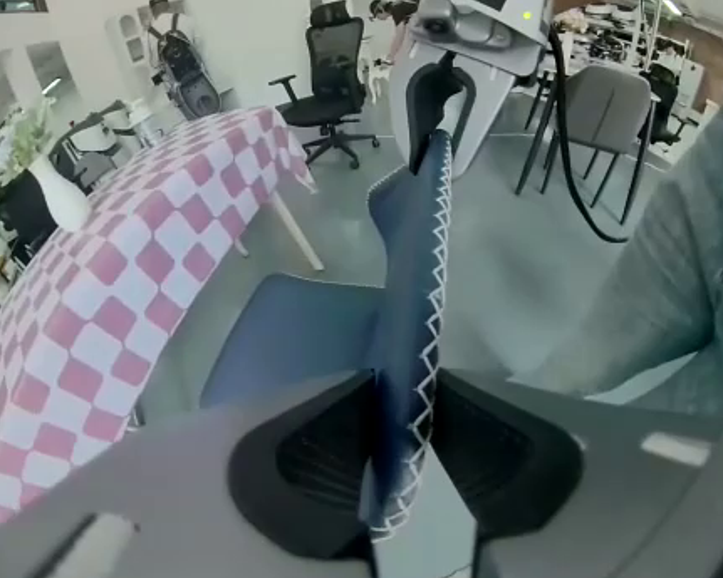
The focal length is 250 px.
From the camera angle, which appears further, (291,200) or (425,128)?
(291,200)

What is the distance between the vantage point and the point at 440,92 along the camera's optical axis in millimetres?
174

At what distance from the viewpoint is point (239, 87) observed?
257.4 cm

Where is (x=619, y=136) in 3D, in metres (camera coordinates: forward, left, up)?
(0.677, -1.210, 0.691)

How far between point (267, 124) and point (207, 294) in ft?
3.340

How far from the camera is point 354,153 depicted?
1.707 m

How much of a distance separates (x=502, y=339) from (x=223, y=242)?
977 mm

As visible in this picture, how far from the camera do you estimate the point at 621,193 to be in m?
1.096

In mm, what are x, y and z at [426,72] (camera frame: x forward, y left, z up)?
(148, -46, 167)

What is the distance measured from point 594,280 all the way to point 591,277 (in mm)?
23

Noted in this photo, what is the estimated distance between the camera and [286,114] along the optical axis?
1572 millimetres

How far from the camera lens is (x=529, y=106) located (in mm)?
2000

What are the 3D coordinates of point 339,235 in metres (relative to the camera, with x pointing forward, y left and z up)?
(1.354, 0.123, 0.289)

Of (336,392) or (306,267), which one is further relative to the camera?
(306,267)

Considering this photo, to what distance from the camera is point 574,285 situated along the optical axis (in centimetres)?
89.2

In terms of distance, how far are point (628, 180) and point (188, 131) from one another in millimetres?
2643

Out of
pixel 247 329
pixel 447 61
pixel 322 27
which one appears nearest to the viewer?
pixel 447 61

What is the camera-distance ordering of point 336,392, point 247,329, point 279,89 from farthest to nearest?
point 279,89 > point 247,329 > point 336,392

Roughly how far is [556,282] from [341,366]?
1.006 metres

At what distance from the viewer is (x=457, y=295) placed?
1020 millimetres

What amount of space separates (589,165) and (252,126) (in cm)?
197.0

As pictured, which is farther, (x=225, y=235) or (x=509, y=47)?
(x=225, y=235)

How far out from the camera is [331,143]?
1799mm
